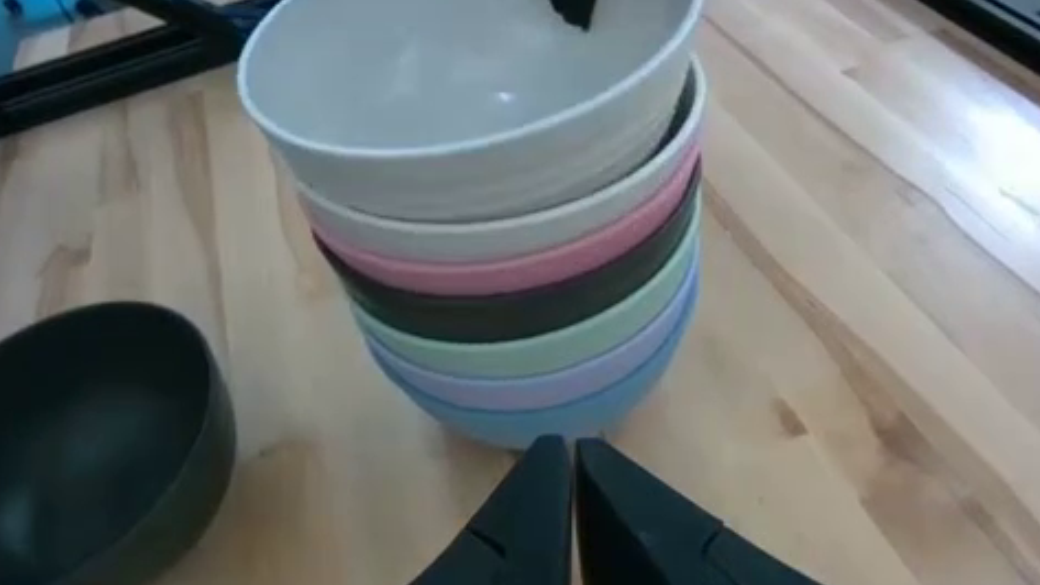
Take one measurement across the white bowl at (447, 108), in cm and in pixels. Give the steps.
Physical span ≈ 13.6 cm
Edge pixels: (238, 85), (682, 85)
Span in pixels = 682 - 238 = 444 px
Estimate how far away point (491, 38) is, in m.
0.29
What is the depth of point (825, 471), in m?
0.32
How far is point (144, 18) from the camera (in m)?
0.69
